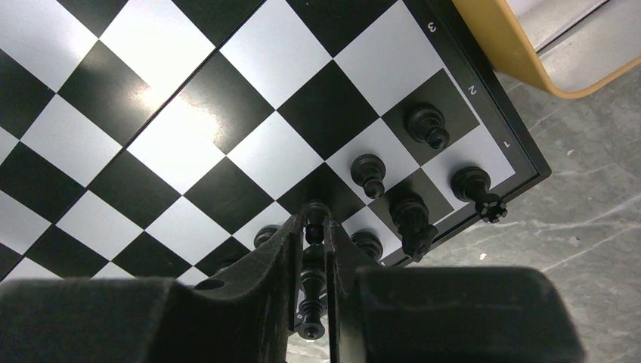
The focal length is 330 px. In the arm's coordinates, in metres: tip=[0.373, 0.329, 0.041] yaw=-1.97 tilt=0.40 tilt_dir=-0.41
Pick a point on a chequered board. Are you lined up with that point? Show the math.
Chequered board: at (150, 175)
Spot straight below the gripper: (314, 209)
Offset right in the image: about -0.077 m
Offset up in the image: about 0.018 m
Image right, in the arm's axes = (cos(yaw), sin(yaw)) = (cos(-1.97), sin(-1.97)) = (-0.389, -0.921)
Image up, in the arm's axes = (-sin(yaw), cos(yaw)) = (0.921, -0.389)
Move = offset right * image right + offset up * image up = -0.077 * (-0.389, -0.921) + 0.018 * (0.921, -0.389) = (0.047, 0.064) m
Goal = tip + move = (0.373, 0.329) + (0.047, 0.064) = (0.420, 0.393) m
Length of the move = sqrt(0.047^2 + 0.064^2) = 0.079 m
Lined up (within 0.02 m)? 0.079 >= 0.02, so no
